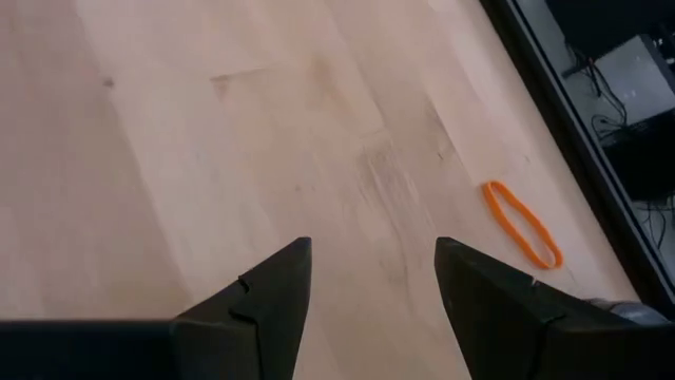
From where this photo was taken, how far away is the point at <280, 165>?
roughly 7.0 in

Please tell me the depth of the point at <331, 158> as seen from the camera.
roughly 7.6 in

Does the gap between the lens and the point at <393, 105> exceed 5 in? Reply YES or NO.
YES

So how far away from us is the point at <589, 250> in this picture?
roughly 10.3 in

What's the camera depth reading for the point at <340, 348>?
roughly 6.5 in

